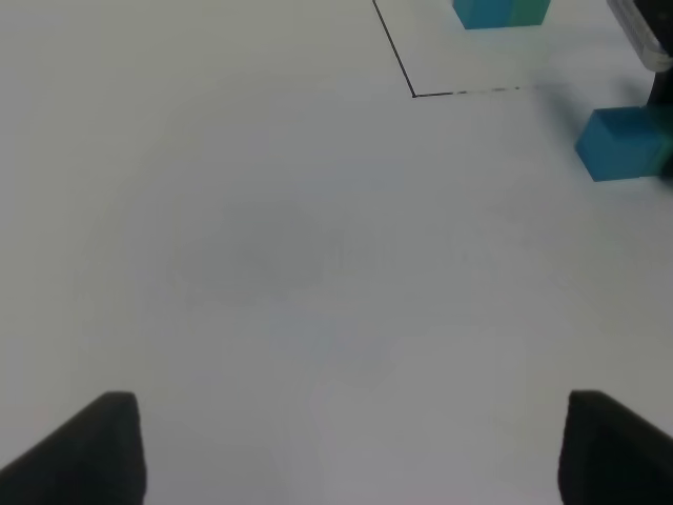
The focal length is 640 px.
From the camera's point of view, how much farther is the point at (497, 165) than the point at (210, 392)?
~0.140 m.

How far from the camera would you say the point at (136, 332) is?
~0.381 m.

What's the straight distance from the point at (79, 324) over to the point at (497, 165)?
~0.323 m.

Tell me whether the point at (495, 67) is closer to the camera than the point at (216, 427). Answer yes or no.
No.

Length of the straight line joining the point at (136, 332) and the point at (188, 346)?
~0.033 m.

Say the depth of the point at (79, 324).
~0.381 m.

